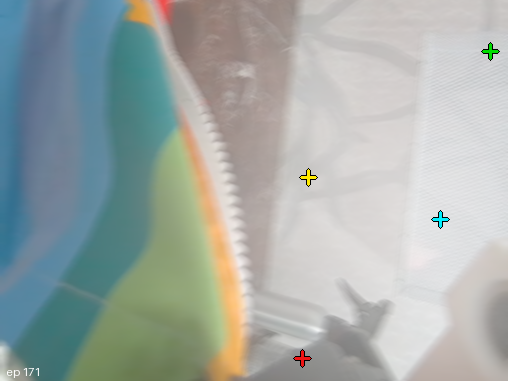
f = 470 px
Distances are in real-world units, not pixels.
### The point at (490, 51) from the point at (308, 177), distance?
32.3 centimetres

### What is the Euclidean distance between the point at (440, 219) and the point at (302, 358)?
58.1 centimetres

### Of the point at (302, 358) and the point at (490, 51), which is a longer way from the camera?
the point at (490, 51)

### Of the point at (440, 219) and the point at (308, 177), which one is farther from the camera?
the point at (308, 177)

